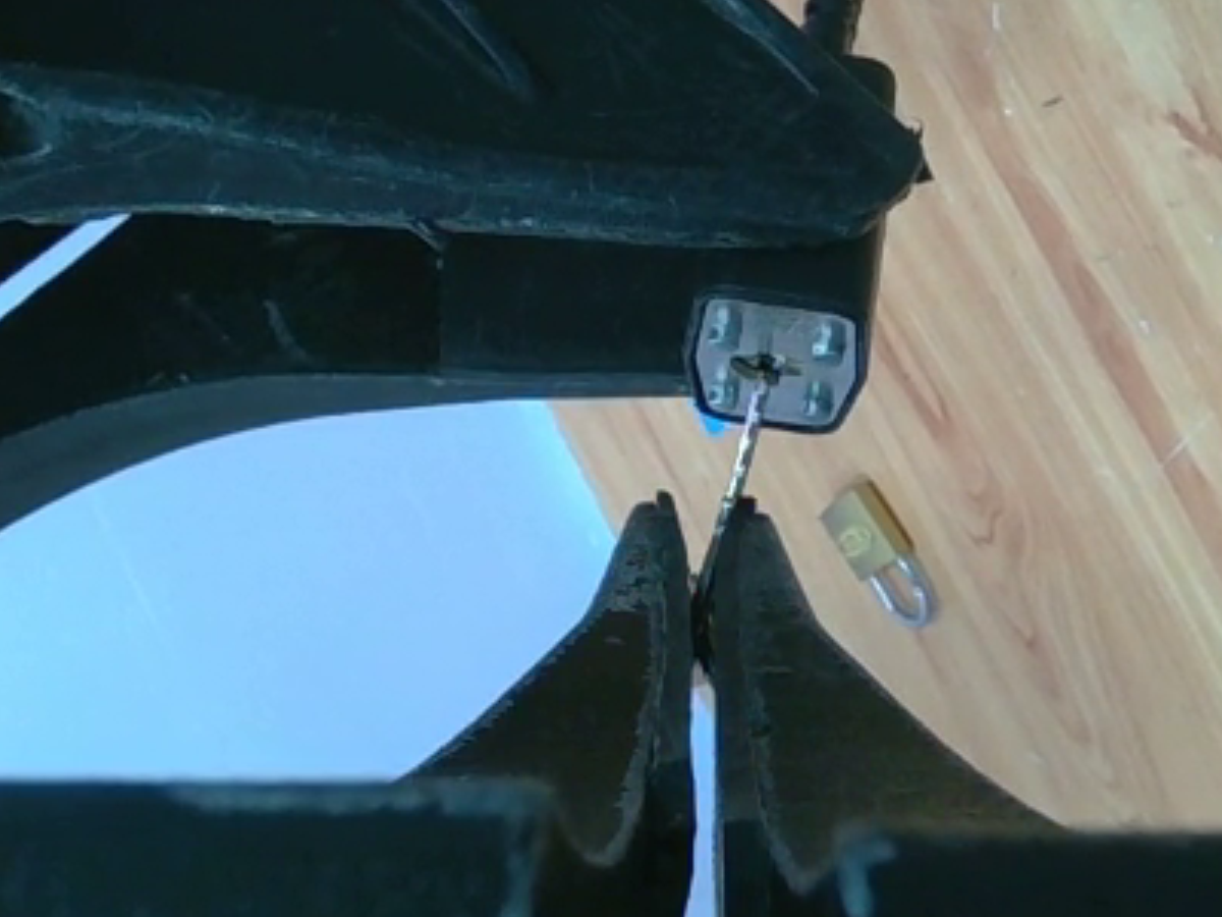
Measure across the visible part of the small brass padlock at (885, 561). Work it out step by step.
Real span ≈ 5.9 cm
Edge pixels: (842, 494), (925, 622)
Span in the image = √((925 - 842)² + (622 - 494)²) = 153 px
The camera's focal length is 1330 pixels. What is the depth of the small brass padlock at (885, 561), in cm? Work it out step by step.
Distance = focal length · real span / span in the image = 1330 · 5.9 / 153 = 51.3 cm
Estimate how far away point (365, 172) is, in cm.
11.6
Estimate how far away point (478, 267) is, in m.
0.16
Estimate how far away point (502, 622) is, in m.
0.74
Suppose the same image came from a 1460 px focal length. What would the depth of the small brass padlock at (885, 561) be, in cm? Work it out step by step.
Distance = focal length · real span / span in the image = 1460 · 5.9 / 153 = 56.3 cm
